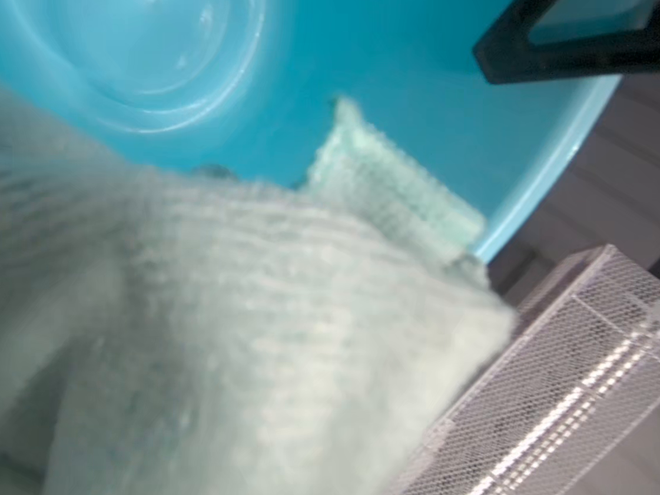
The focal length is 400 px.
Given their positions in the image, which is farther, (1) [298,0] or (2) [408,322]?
(1) [298,0]

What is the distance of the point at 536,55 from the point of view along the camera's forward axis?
0.136 m

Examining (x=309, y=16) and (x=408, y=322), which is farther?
(x=309, y=16)

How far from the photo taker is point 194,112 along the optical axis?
177 millimetres

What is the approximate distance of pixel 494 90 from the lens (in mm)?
157

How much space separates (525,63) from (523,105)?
0.015 metres

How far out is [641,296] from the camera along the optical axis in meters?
0.510

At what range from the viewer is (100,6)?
0.144m

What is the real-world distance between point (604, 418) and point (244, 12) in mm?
544

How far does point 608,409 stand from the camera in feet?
1.721

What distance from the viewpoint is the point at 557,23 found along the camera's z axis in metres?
0.130

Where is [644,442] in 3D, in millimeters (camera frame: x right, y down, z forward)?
(341, 205, 577)

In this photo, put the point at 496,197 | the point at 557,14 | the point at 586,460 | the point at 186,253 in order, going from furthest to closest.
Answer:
the point at 586,460, the point at 496,197, the point at 557,14, the point at 186,253

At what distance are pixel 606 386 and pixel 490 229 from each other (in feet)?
1.488

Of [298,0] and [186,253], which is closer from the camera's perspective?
[186,253]

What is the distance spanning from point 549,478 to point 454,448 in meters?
0.101

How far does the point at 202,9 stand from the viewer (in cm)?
16.4

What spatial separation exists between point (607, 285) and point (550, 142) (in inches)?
16.29

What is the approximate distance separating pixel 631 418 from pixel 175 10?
0.579 meters

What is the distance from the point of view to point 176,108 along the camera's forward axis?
0.573ft

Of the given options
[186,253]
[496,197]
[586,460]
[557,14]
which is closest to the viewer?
[186,253]

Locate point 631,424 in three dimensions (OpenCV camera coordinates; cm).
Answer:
(27.1, 15.4, 47.5)

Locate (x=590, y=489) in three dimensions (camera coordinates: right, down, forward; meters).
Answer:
(0.287, 0.262, 0.576)
